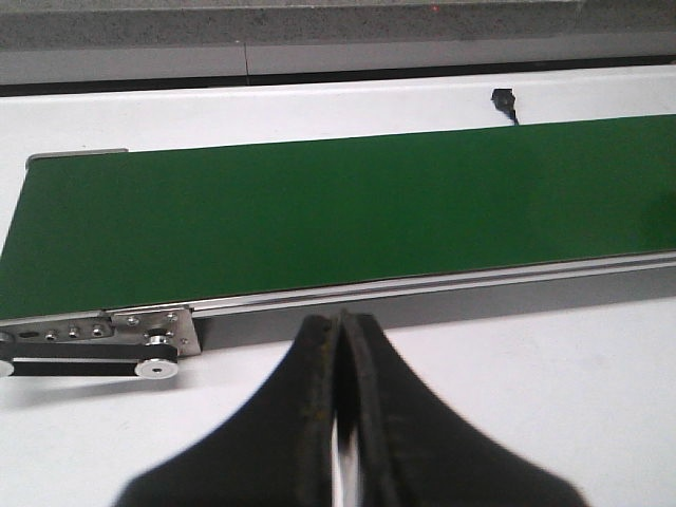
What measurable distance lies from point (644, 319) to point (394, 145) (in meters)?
0.250

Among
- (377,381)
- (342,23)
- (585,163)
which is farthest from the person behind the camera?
(342,23)

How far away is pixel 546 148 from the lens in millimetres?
448

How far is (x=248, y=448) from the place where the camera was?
0.216 feet

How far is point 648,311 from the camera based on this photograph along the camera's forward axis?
431 millimetres

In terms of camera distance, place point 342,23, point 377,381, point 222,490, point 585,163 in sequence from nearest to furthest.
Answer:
point 222,490
point 377,381
point 585,163
point 342,23

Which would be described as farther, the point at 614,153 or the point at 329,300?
the point at 614,153

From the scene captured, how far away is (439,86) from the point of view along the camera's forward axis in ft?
2.018

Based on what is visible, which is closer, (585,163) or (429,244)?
(429,244)

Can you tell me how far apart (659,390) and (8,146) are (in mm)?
617

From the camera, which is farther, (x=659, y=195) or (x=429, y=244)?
(x=659, y=195)

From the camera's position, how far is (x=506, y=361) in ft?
1.304

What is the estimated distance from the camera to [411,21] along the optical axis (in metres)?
0.559

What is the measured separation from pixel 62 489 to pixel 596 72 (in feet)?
2.255

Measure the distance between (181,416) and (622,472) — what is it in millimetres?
302

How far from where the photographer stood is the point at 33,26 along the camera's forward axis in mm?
517

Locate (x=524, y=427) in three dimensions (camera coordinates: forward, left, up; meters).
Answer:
(0.366, -0.130, -0.138)

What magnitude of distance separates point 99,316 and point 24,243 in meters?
0.087

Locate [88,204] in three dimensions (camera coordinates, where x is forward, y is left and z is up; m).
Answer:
(0.390, 0.187, 0.019)

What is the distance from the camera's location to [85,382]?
37.4cm

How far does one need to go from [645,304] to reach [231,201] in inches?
13.79

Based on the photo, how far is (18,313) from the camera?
0.330 metres

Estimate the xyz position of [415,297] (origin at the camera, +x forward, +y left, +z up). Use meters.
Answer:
(0.431, -0.064, -0.056)
